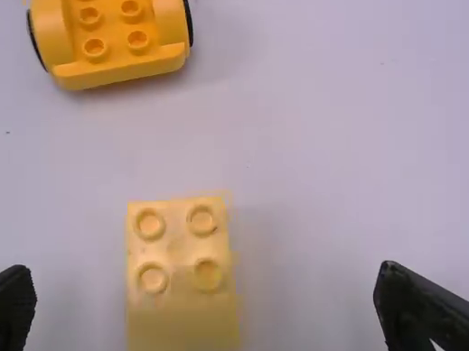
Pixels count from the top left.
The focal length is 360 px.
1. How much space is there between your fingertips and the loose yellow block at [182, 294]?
0.4 in
